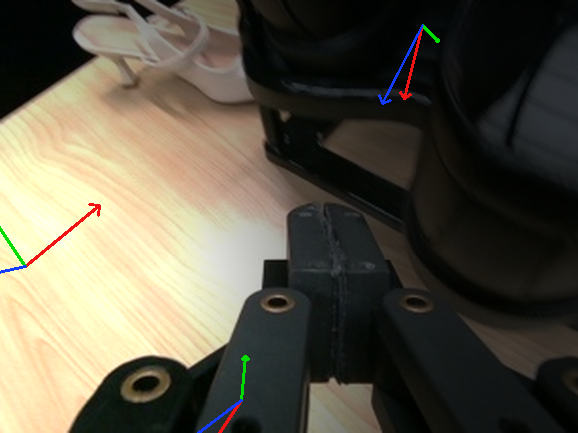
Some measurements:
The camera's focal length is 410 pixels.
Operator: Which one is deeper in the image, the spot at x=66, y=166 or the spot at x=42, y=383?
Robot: Looks like the spot at x=66, y=166.
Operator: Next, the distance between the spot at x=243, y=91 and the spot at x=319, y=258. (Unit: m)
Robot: ~0.319 meters
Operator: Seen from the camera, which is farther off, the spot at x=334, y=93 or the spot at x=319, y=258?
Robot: The spot at x=334, y=93, it's more distant.
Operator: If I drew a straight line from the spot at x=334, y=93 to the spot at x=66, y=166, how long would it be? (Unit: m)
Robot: Roughly 0.285 meters in a straight line.
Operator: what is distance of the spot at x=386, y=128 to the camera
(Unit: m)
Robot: Approximately 0.352 meters.
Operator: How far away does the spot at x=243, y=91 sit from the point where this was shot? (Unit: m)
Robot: About 0.376 meters.
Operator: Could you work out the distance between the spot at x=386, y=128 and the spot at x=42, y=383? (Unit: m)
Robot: I'd say 0.323 meters.
